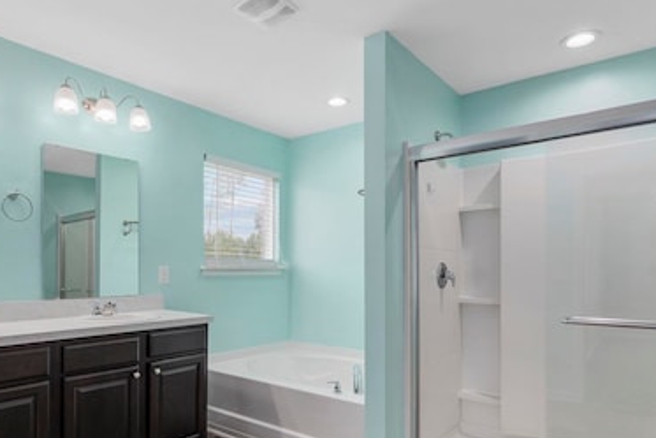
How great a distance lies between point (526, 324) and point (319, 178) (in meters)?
2.20

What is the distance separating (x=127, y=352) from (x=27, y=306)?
2.21 ft

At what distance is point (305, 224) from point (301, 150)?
71 cm

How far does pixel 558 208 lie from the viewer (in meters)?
2.52

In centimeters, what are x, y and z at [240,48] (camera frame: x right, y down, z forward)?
(-53, -97, 265)

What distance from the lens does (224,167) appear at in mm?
3743

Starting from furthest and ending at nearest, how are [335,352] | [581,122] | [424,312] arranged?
[335,352] > [424,312] > [581,122]

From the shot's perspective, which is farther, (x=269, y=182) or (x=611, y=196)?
(x=269, y=182)

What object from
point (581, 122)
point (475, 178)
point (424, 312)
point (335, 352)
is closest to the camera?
point (581, 122)

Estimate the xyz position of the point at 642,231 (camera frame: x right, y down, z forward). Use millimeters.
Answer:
(1508, 84, 2323)

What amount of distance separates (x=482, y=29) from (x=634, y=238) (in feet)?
4.34

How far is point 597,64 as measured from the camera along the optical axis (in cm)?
306

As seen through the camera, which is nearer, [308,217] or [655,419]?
[655,419]

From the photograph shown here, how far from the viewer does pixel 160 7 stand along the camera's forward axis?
7.34 feet

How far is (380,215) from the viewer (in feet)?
7.90

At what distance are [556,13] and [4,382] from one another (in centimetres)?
313

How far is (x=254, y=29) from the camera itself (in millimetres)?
2465

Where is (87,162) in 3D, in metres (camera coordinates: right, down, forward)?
(-1.53, -0.34, 2.70)

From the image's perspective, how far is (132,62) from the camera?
108 inches

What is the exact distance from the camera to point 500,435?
2.71m

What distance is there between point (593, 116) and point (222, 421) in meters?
2.82

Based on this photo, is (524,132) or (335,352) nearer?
(524,132)

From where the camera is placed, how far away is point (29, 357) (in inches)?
70.2
